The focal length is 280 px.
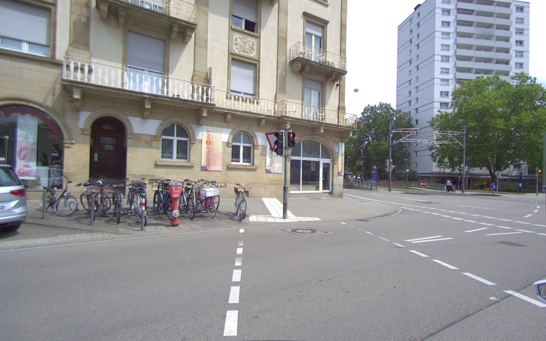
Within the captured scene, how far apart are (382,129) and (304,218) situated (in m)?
68.8

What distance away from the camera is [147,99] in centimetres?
1231

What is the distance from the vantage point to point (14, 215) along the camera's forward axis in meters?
6.16

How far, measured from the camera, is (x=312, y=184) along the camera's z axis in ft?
61.9

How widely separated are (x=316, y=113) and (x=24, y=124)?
582 inches

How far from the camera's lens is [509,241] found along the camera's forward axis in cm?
673

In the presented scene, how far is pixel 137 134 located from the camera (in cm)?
1283

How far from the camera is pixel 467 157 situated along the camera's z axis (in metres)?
60.4

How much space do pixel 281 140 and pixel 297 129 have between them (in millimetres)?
7961

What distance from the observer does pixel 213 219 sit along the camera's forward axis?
30.1 feet

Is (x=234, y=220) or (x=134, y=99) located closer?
(x=234, y=220)

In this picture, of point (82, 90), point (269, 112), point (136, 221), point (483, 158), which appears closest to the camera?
point (136, 221)

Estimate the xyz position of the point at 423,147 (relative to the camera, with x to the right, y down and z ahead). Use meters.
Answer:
(37.43, -6.18, 70.72)

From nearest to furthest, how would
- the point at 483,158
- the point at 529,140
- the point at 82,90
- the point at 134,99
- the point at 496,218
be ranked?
the point at 496,218 → the point at 82,90 → the point at 134,99 → the point at 529,140 → the point at 483,158

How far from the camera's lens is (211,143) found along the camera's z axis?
48.1ft

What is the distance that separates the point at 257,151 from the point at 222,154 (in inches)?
86.4

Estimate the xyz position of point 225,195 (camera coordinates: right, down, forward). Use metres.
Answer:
(-2.66, 1.21, 15.15)

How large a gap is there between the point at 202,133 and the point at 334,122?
8.55 meters

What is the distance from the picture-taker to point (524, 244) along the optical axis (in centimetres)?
647

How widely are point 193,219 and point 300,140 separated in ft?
35.0

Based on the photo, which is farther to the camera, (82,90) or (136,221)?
(82,90)

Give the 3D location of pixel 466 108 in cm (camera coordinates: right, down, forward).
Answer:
(3380, -1088, 4942)
